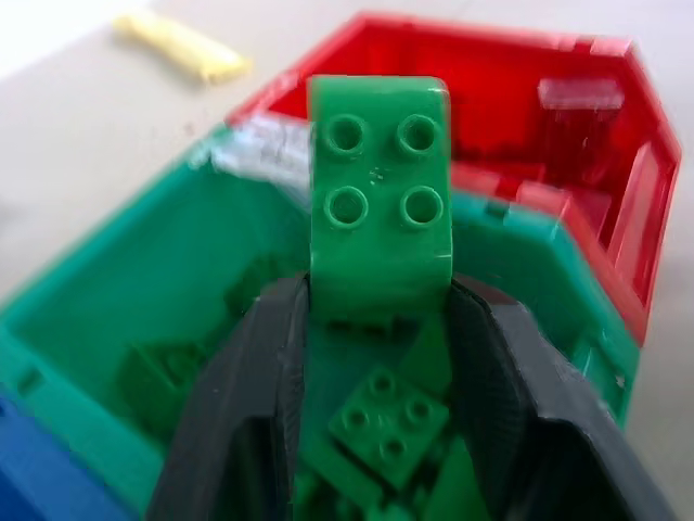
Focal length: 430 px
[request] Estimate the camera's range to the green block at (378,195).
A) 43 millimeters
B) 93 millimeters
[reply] B
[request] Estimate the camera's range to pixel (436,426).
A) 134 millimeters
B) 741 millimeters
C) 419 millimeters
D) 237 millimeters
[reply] A
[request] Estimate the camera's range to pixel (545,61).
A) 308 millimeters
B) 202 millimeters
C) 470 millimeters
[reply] B
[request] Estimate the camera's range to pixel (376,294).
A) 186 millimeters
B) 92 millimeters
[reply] B
